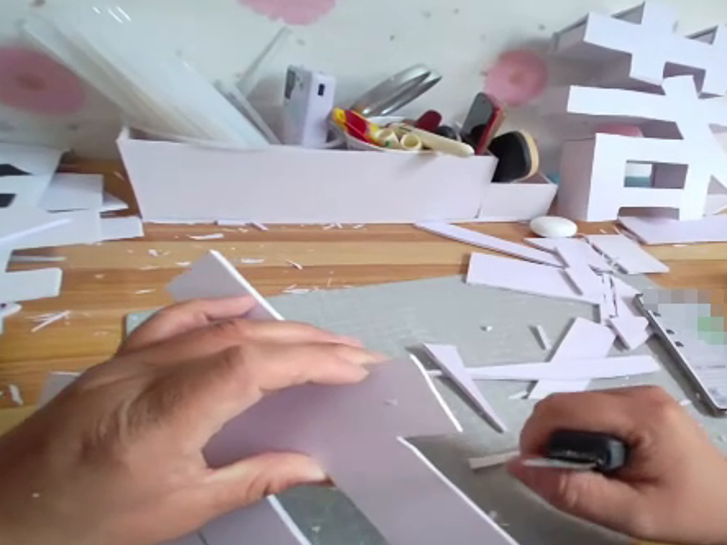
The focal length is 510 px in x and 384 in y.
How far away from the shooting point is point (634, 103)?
0.50m

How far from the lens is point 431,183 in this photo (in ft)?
1.70

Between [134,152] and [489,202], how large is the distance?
0.32 meters

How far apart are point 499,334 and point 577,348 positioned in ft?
0.21

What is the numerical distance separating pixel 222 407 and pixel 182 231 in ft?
1.24

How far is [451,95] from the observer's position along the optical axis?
1.892ft

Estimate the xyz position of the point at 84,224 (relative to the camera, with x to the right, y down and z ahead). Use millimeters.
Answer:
(-193, -45, 437)

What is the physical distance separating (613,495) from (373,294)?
29.1 centimetres

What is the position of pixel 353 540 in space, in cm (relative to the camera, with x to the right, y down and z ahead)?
(-0.3, 12.6, 18.1)

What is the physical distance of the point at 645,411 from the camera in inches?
6.60

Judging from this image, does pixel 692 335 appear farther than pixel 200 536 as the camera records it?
Yes

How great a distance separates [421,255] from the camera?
1.590ft

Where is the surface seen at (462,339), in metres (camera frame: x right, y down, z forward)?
(0.074, 0.068, 0.384)

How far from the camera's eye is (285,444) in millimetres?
200

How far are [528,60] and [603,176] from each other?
0.630 ft

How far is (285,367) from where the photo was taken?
0.534ft

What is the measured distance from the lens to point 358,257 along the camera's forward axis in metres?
0.48

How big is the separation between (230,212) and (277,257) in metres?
0.09

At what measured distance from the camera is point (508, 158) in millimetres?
491
